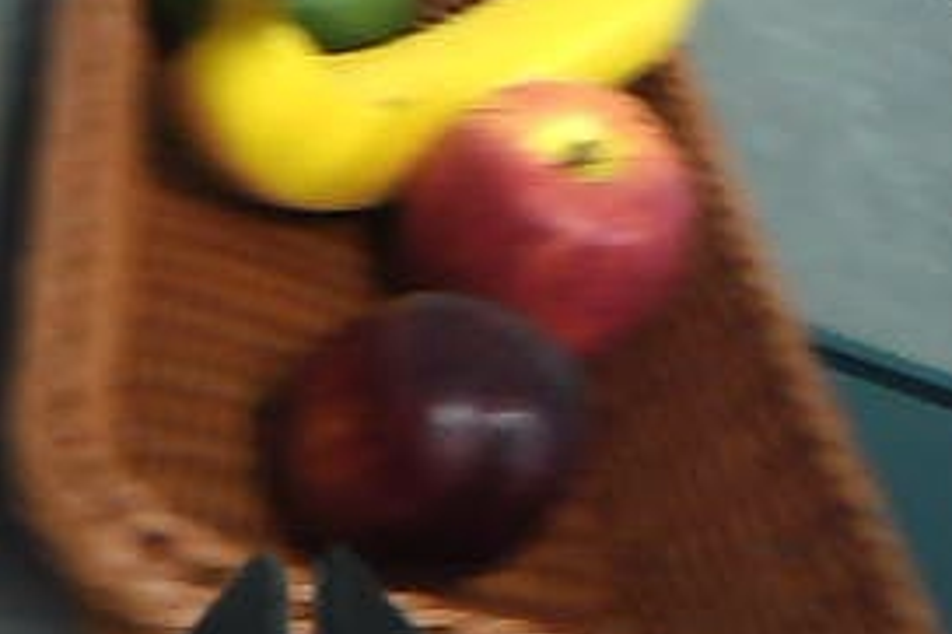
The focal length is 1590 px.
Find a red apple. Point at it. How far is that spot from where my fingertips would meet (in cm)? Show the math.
Where the fingertips would meet: at (315, 601), depth ≈ 12.3 cm
Red apple: at (547, 201), depth ≈ 37.2 cm
Forward = object depth - fingertip depth = 37.2 - 12.3 = 24.9 cm
Right of the fingertips ≈ 5.6 cm
Down from the fingertips ≈ -3.4 cm
Total distance = √(forward² + right² + down²) = √(24.9² + 5.6² + (-3.4)²) = 25.7 cm
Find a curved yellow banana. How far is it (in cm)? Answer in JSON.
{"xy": [397, 82], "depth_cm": 41.6}
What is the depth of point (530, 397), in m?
0.317
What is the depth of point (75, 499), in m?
0.254
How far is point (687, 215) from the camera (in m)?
0.391
